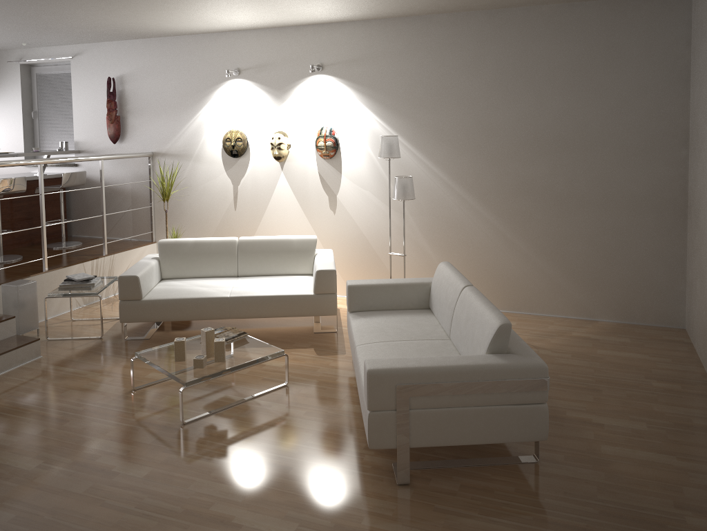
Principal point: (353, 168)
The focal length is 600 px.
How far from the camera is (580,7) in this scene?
5.25 m

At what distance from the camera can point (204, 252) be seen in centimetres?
554

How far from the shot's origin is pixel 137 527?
2651 millimetres

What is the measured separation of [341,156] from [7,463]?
381 centimetres

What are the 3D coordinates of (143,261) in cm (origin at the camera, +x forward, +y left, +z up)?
(541, 188, -83)

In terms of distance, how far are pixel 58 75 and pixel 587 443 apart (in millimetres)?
7135

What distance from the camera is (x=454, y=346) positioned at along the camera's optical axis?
369cm

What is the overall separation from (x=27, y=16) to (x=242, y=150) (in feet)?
7.76

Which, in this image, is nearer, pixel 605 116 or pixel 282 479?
pixel 282 479

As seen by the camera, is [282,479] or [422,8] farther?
[422,8]

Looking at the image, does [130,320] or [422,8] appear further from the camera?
[422,8]

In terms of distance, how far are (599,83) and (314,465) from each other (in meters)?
3.89

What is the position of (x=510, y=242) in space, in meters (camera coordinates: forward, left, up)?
(5.61, -1.46, -0.68)

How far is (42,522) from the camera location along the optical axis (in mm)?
2699

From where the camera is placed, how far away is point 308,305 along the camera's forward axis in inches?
196

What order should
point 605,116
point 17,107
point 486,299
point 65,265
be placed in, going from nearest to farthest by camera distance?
point 486,299 < point 605,116 < point 65,265 < point 17,107

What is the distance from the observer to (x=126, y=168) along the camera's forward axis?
7162 millimetres

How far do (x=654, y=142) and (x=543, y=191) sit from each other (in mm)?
1004

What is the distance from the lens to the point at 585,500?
2795 mm

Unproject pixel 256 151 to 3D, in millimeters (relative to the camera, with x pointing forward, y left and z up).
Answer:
(6512, 1045, 189)

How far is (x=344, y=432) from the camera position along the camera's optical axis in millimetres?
3459

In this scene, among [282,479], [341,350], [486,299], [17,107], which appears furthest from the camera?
[17,107]

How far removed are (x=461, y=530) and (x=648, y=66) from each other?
13.2ft
